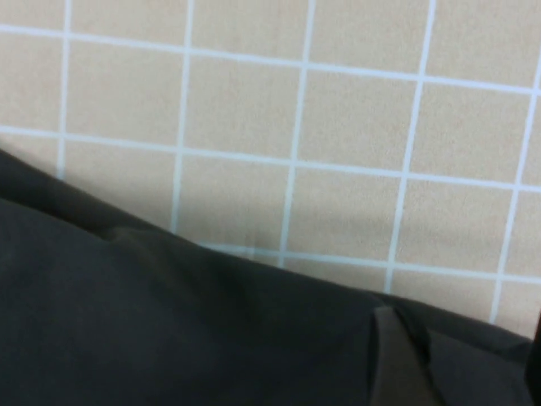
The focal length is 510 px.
From the lens, pixel (393, 352) is about 0.092 m away.
In camera coordinates, pixel (216, 55) has a depth of 0.209 m.
From the lens, pixel (232, 105) is about 0.212 m away.
Taking depth into account, pixel (144, 114) and pixel (232, 105) are 0.036 m apart.
From the lens, pixel (249, 176) is about 0.217 m away.
From pixel (258, 225) to pixel (216, 55) it is 0.072 m.
